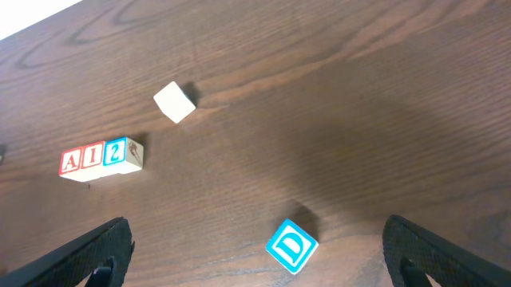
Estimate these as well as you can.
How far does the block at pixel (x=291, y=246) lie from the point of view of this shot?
19.9 centimeters or so.

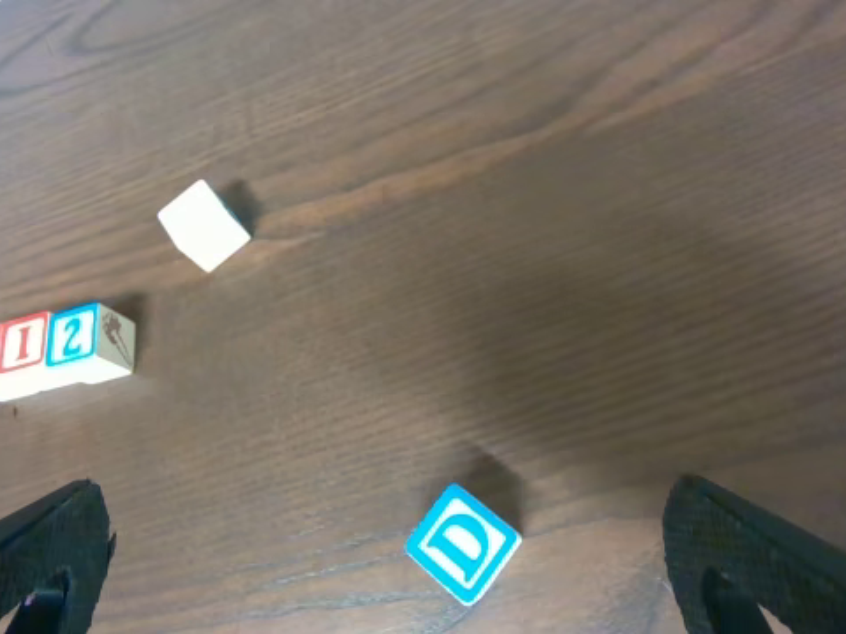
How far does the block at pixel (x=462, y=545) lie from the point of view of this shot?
19.9 centimeters or so.

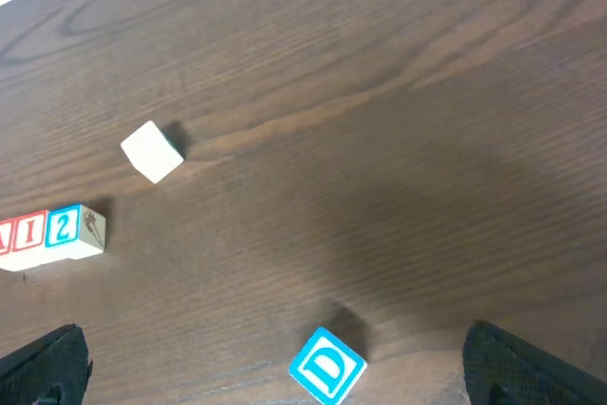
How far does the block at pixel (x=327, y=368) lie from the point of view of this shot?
19.9 centimeters or so.

